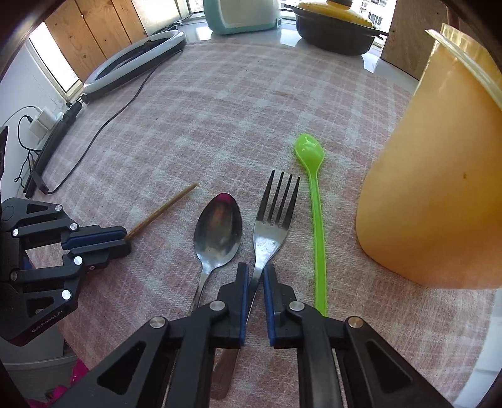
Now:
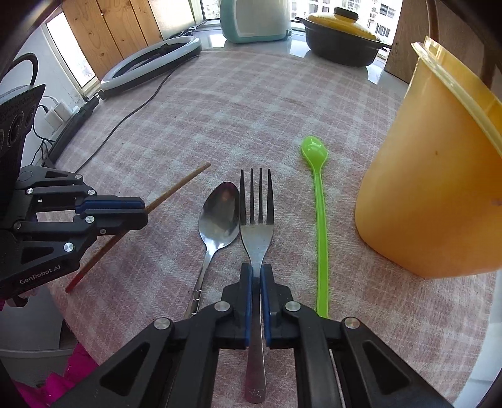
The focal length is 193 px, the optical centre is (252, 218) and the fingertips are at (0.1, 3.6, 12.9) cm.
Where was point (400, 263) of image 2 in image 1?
[403, 273]
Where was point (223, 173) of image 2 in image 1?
[208, 181]
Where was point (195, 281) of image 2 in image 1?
[186, 302]
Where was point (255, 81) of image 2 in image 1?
[243, 74]
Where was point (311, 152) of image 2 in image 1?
[306, 152]
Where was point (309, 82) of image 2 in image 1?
[301, 72]
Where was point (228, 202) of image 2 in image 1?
[223, 219]
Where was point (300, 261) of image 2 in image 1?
[296, 278]
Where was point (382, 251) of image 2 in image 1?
[385, 262]
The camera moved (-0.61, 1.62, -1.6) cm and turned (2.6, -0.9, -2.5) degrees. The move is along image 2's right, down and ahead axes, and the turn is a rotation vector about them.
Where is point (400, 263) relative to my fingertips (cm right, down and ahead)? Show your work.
In image 1: (403, 273)
Lens distortion: too large to triangulate
Depth ≈ 12.1 cm
Right of the camera ≈ 12.1 cm
Down from the camera ≈ 3.7 cm
From the fingertips = (right, down, depth) - fingertips = (12.1, 3.7, 12.1) - (0.1, 3.6, 12.9) = (12.0, 0.1, -0.8) cm
Would closing now pinch that exact spot? no
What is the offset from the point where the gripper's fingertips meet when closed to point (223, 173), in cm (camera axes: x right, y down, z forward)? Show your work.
In image 1: (208, 181)
Lens distortion: small
Without the rotation = (208, 181) rotated by (-2.6, 0.9, 2.5) degrees = (213, 188)
Parallax in y = 188 - 173 = 15 px
Pixels from centre = 188 - 218 = -30 px
Depth = (focal length · move down - pixels from centre · move ahead) / parallax = (193 · 1.62 - (-30) · (-1.6)) / 15 = (312.66 - 48) / 15 = 264.66 / 15 = 17.6 cm
Right of the camera = (x - centre x) · depth / focal length = (223 - 252) · 17.6 / 193 = -2.6 cm
Down from the camera = (y - centre y) · depth / focal length = (173 - 218) · 17.6 / 193 = -4.1 cm
From the fingertips = (right, down, depth) - fingertips = (-2.6, -4.1, 17.6) - (0.1, 3.6, 12.9) = (-2.7, -7.7, 4.7) cm
Would closing now pinch that exact spot? no
